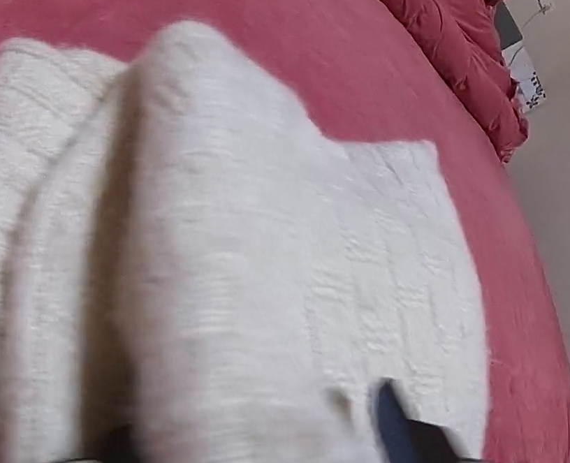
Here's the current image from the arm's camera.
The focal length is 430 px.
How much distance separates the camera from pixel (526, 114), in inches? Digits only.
86.7
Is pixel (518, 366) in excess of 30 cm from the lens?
Yes.
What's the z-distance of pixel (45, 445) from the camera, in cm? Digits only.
7.9
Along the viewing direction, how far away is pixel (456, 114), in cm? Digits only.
98.2
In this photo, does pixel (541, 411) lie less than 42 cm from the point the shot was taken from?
No.
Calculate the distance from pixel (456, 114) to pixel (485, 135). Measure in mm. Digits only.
456
